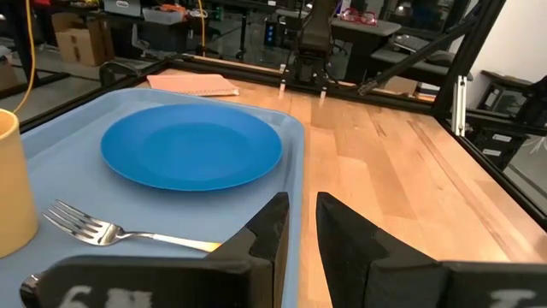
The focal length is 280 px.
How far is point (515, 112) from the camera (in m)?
0.764
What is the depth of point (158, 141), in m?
0.419
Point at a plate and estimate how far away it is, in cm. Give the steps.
Position in the image: (192, 154)
Edge pixels: (101, 147), (281, 147)
Apparent span = 281 - 101 = 180 px
Actual span ≈ 24.6 cm
Distance = focal length · actual span / apparent span = 280 · 24.6 / 180 = 38.3 cm
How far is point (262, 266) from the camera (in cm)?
4.7
